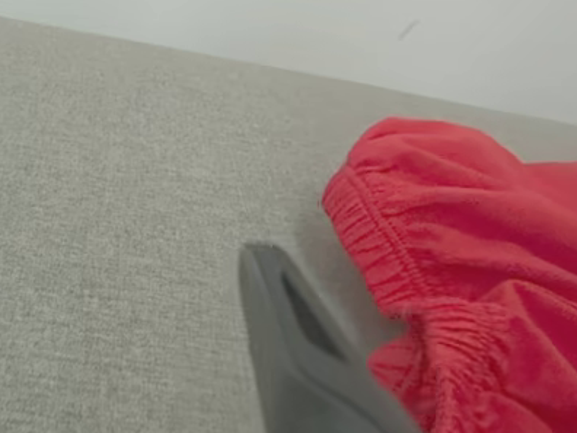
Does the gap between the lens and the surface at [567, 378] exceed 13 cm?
Yep
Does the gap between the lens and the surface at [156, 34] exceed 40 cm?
Yep
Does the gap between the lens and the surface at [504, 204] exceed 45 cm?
Nope
